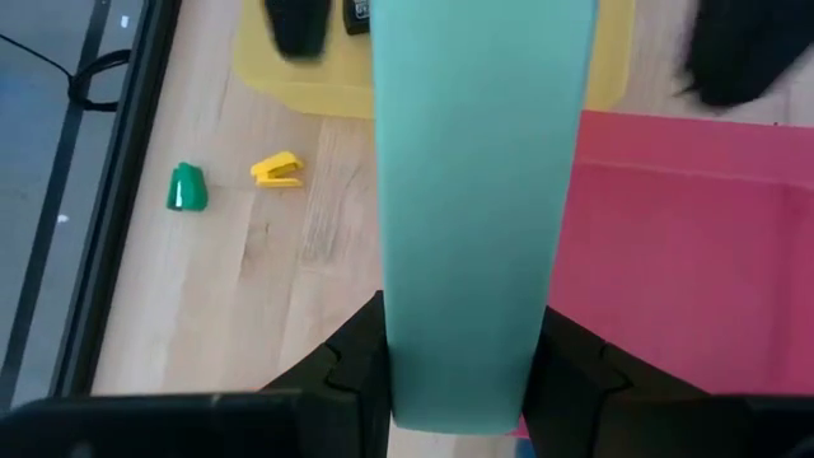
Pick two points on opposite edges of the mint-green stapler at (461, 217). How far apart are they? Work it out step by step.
True size ~ 2.9 cm
Edge pixels: (379, 217), (561, 217)
Size in the image = 561 - 379 = 182 px
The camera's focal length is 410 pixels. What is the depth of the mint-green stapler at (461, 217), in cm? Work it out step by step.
Depth = focal length * true size / size in the image = 410 * 2.9 / 182 = 6.5 cm
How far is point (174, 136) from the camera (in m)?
0.35
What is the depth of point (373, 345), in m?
0.07
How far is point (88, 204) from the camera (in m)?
1.36
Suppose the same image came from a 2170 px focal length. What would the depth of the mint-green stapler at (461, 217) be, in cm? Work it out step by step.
Depth = focal length * true size / size in the image = 2170 * 2.9 / 182 = 34.6 cm
